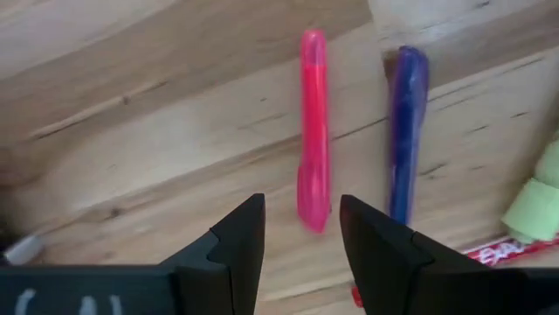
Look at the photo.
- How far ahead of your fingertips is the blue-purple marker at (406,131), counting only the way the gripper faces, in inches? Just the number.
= 0.7
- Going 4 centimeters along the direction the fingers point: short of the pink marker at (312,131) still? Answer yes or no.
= no
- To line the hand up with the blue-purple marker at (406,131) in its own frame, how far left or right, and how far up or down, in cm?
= 4.2 to the right, 2.6 up
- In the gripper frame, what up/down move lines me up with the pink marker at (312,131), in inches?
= 1.0 up
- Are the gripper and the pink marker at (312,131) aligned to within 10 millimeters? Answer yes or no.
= no
